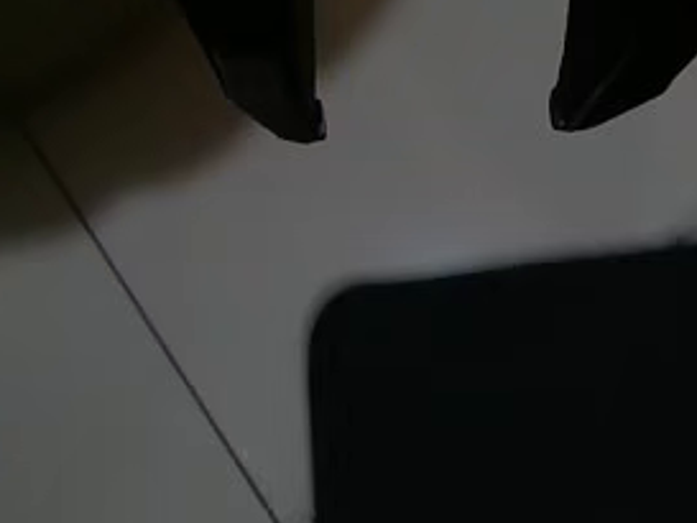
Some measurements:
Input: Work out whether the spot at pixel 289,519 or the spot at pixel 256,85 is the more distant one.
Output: The more distant is the spot at pixel 289,519.
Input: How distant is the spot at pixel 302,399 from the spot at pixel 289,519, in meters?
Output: It comes to 0.078 m.
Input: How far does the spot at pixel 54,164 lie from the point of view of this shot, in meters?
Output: Maybe 0.771 m.
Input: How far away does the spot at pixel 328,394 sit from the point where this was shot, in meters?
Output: The spot at pixel 328,394 sits about 0.674 m away.
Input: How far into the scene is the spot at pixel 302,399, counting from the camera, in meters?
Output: It's 0.680 m away.
